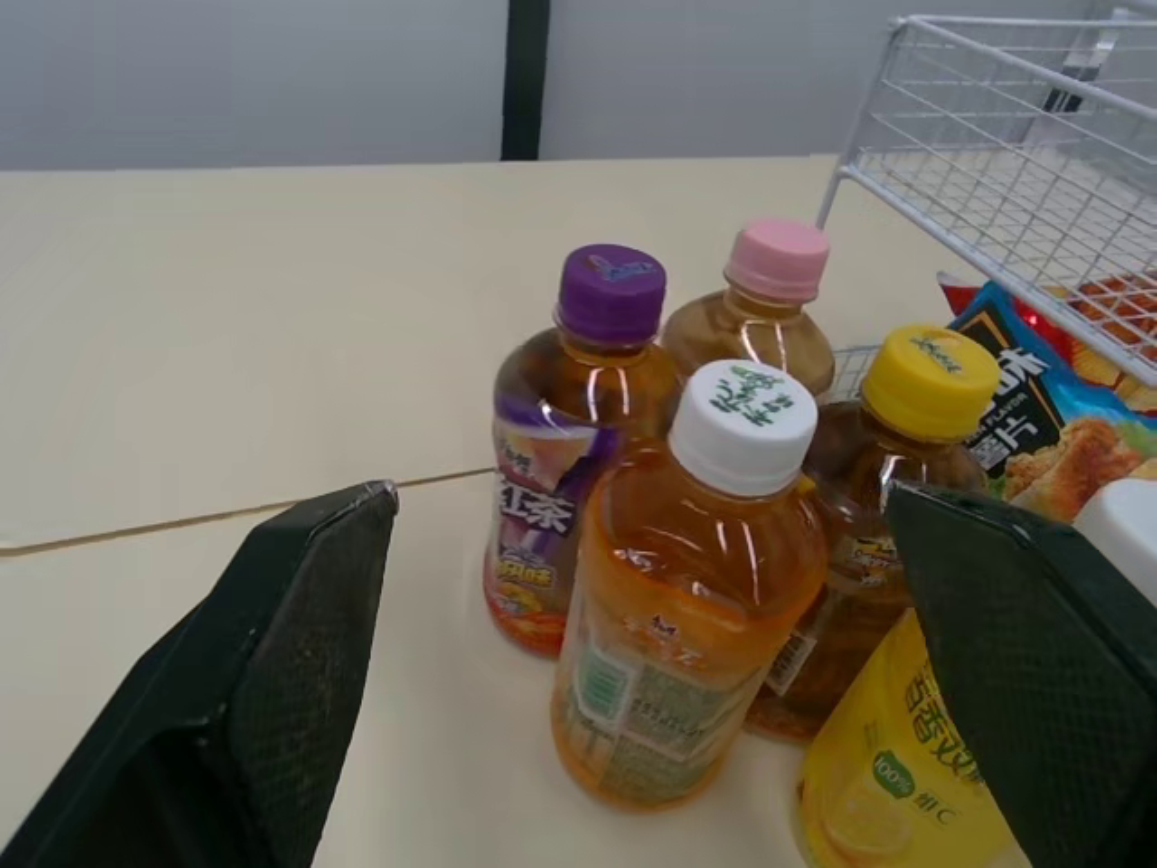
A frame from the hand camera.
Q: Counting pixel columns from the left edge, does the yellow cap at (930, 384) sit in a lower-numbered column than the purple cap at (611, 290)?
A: No.
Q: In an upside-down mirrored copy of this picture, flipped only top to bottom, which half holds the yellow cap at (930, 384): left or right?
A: Right.
